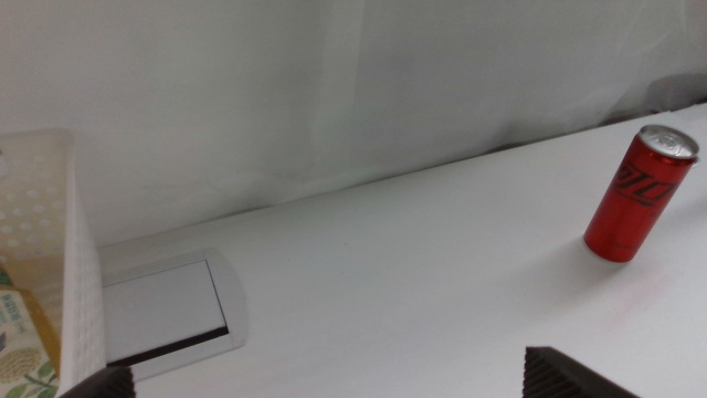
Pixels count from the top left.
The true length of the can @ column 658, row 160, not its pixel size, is 136 millimeters.
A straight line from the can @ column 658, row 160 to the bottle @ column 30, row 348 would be 538 millimeters long.
